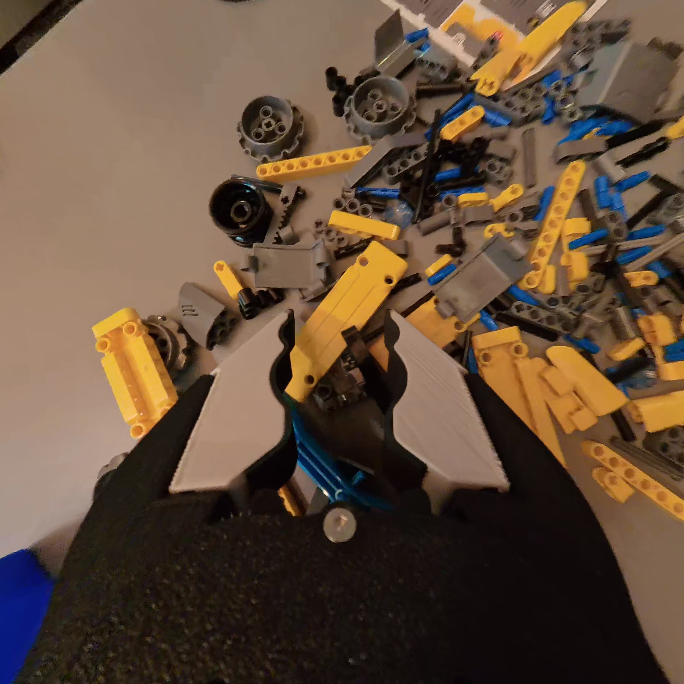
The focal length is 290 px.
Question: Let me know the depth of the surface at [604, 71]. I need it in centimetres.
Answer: 14.2 cm

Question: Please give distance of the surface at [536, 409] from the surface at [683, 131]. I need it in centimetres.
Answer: 16.3 cm

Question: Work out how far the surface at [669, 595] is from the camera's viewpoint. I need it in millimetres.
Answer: 134 mm

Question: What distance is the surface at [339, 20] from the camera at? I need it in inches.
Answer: 7.0 in

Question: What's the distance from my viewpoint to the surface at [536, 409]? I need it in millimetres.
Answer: 139 mm

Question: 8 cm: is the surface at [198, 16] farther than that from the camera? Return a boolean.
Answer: True

